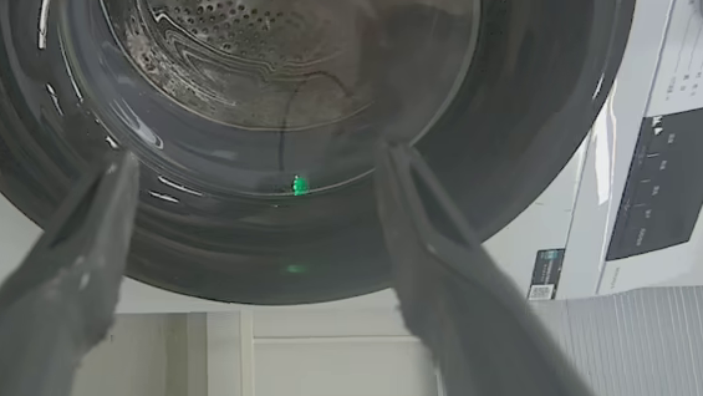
How far is point x=182, y=242 located from point x=300, y=343 in centimeters?
154.6cm.

please estimate depth for point x=182, y=242
I need it in centimeters.
52.3cm.

what is distance of point x=513, y=219 to the camera
I need it in centimeters.
56.7cm.

